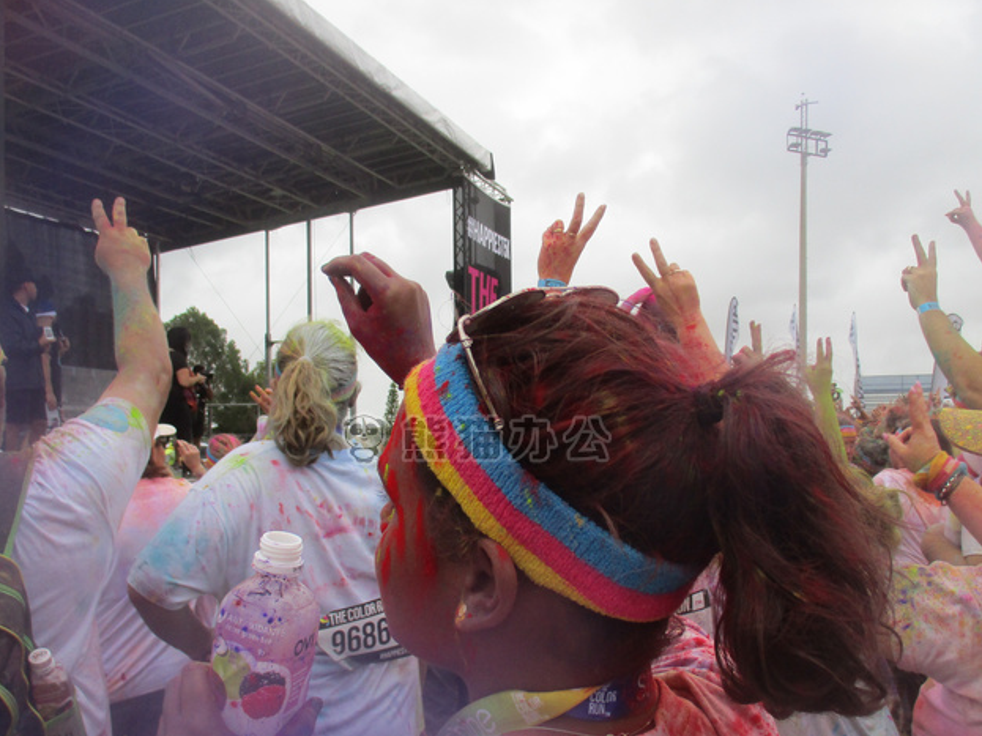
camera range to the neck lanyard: 19.2 inches
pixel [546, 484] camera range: 18.8 inches
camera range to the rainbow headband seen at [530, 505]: 18.8 inches
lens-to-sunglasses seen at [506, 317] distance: 20.6 inches
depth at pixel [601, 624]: 19.9 inches
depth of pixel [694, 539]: 19.5 inches
